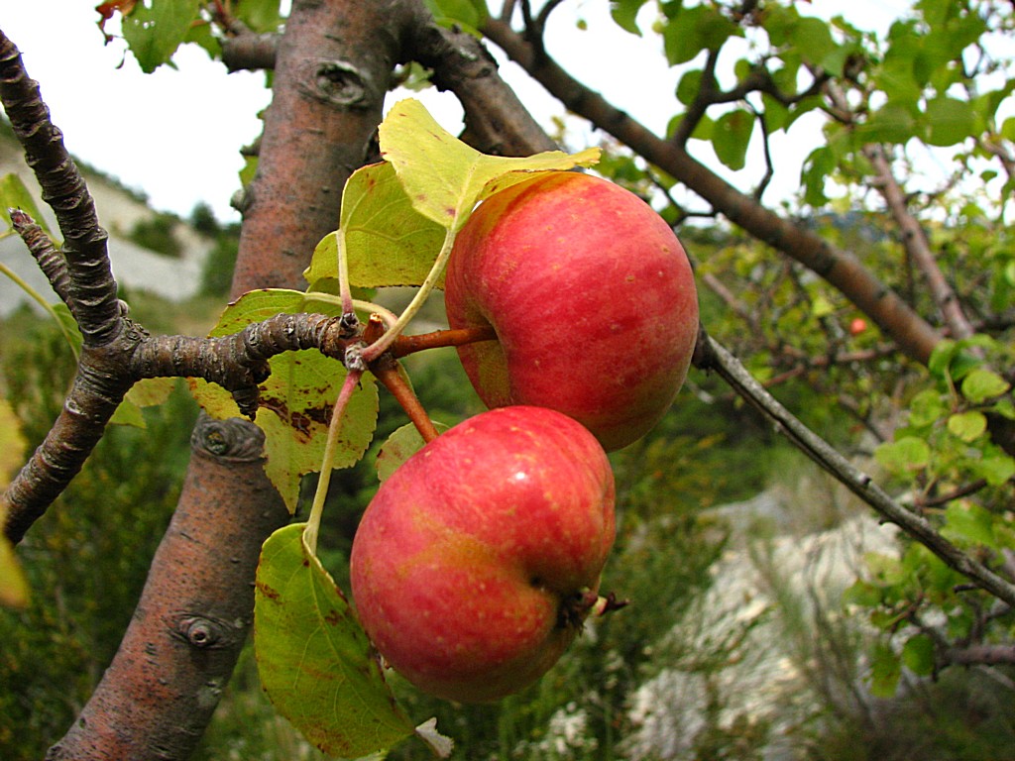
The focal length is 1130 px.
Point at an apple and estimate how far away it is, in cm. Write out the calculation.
Position in the image: (485, 552)
Opposite edges: (410, 680), (566, 416)
Size in pixels = √((566 - 410)² + (680 - 416)²) = 307 px
Real size ≈ 6.0 cm
Distance = focal length · real size / size in pixels = 1130 · 6.0 / 307 = 22.1 cm
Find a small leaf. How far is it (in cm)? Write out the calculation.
Position in the image: (454, 165)
Opposite edges: (381, 154), (598, 160)
Size in pixels = √((598 - 381)² + (160 - 154)²) = 217 px
Real size ≈ 4.7 cm
Distance = focal length · real size / size in pixels = 1130 · 4.7 / 217 = 24.5 cm
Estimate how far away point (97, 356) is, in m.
0.27
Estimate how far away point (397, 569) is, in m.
0.22
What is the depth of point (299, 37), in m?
0.37
